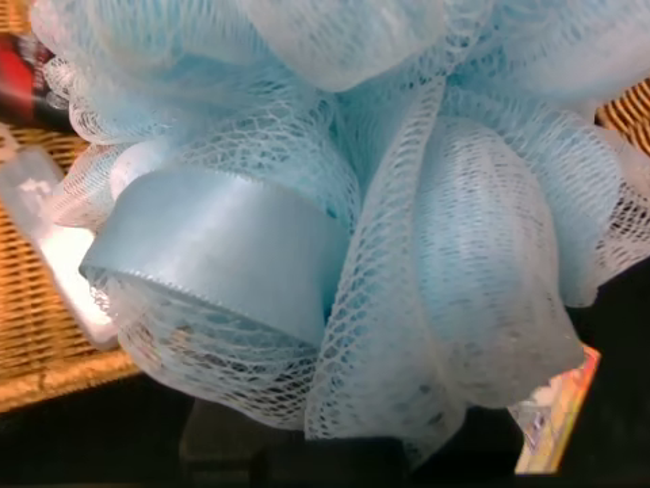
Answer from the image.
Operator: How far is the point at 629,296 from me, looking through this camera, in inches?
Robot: approx. 10.8 inches
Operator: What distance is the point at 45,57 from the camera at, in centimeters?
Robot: approx. 22.7 centimeters
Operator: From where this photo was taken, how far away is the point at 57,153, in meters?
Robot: approx. 0.250 meters
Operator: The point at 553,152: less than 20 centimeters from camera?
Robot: yep
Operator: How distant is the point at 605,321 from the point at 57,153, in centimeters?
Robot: approx. 34.0 centimeters
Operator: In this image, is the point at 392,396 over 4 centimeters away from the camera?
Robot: yep
